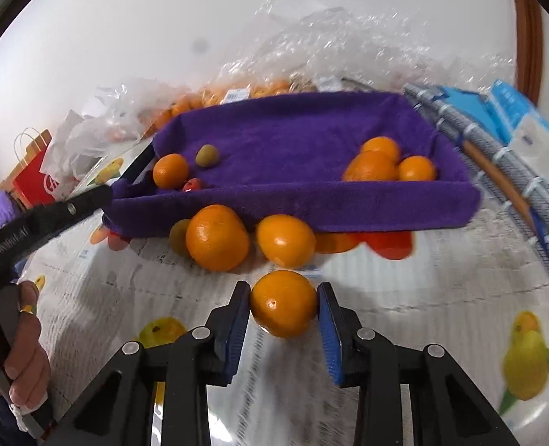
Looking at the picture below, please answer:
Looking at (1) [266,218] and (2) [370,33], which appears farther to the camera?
(2) [370,33]

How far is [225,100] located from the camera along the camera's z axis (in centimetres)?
37.6

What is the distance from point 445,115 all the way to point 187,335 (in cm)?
29.0

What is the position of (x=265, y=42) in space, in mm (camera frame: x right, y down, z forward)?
(-20, -347, 359)

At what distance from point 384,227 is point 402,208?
0.019 m

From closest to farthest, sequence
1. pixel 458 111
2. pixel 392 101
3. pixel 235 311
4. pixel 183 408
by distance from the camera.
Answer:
pixel 183 408 < pixel 235 311 < pixel 458 111 < pixel 392 101

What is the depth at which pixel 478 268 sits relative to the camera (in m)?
0.118

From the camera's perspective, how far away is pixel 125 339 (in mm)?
130

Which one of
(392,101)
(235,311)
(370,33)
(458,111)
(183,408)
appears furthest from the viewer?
(370,33)

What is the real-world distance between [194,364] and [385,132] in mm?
277

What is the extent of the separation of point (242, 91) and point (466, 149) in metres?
0.348

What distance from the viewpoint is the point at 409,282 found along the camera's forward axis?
128 millimetres

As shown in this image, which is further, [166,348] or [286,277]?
[286,277]

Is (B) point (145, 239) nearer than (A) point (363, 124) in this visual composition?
Yes

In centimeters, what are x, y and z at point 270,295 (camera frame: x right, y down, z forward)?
(-0.2, 3.3, 10.6)

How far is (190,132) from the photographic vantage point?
316mm

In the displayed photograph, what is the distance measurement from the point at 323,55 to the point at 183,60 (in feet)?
1.008

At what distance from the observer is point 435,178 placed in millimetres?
153

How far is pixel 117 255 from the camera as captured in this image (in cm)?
19.2

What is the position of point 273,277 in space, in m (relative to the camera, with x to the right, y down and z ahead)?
(-0.001, 0.026, 0.113)

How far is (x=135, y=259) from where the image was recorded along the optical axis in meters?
0.184

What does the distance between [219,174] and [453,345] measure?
0.243 metres

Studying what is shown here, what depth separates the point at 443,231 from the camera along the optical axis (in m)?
0.146
